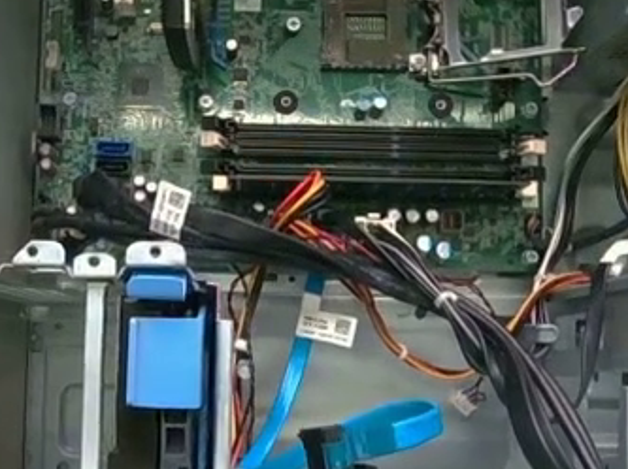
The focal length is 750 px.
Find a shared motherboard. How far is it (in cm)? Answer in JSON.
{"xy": [266, 16], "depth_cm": 36.7}
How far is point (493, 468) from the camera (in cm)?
37.0
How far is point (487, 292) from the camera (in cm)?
36.5
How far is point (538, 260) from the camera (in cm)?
35.9
